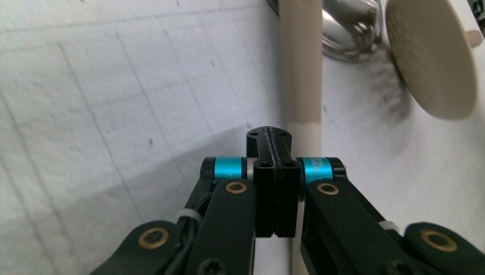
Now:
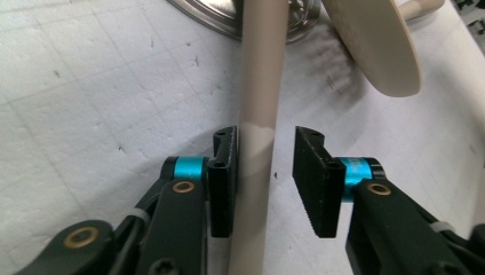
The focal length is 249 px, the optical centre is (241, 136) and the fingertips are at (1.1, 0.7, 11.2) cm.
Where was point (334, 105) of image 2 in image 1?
[388, 120]
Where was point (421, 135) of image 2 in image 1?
[452, 157]
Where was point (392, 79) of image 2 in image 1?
[449, 103]
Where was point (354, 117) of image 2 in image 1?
[401, 132]
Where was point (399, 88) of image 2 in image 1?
[451, 112]
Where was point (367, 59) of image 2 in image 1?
[428, 85]
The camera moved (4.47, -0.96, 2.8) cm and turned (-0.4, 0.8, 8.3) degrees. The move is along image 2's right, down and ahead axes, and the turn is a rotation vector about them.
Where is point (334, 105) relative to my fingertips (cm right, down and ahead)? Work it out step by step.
Match in image 1: (388, 120)
Lens distortion: small
With the camera's turn undone = (388, 120) rotated by (0.4, -0.8, -8.3) degrees = (380, 98)
Disparity in x = 380 − 334 = 46 px
Pixels from centre = 380 − 241 = 139 px
Depth = (focal length × move right − pixels from centre × move ahead) / disparity = (249 × 4.47 − 139 × 2.8) / 46 = (1113.03 − 389.2) / 46 = 723.83 / 46 = 15.7 cm
Right of the camera = (x − centre x) × depth / focal length = (334 − 241) × 15.7 / 249 = 5.9 cm
Down from the camera = (y − centre y) × depth / focal length = (105 − 136) × 15.7 / 249 = -2.0 cm
From the fingertips = (right, down, depth) − fingertips = (5.9, -2.0, 15.7) − (1.1, 0.7, 11.2) = (4.8, -2.7, 4.5) cm
If I closed now, would that point be between the fingertips? no
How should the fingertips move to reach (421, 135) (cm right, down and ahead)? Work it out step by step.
Match in image 1: (452, 157)
Lens distortion: small
With the camera's turn undone = (452, 157) rotated by (0.4, -0.8, -8.3) degrees = (447, 125)
Disparity in x = 447 − 421 = 26 px
Pixels from centre = 447 − 241 = 206 px
Depth = (focal length × move right − pixels from centre × move ahead) / disparity = (249 × 4.47 − 206 × 2.8) / 26 = (1113.03 − 576.8) / 26 = 536.23 / 26 = 20.6 cm
Right of the camera ≈ 15.1 cm
Down from the camera ≈ -0.1 cm
From the fingertips = (right, down, depth) − fingertips = (15.1, -0.1, 20.6) − (1.1, 0.7, 11.2) = (14.0, -0.8, 9.4) cm
If I closed now, would that point be between the fingertips? no
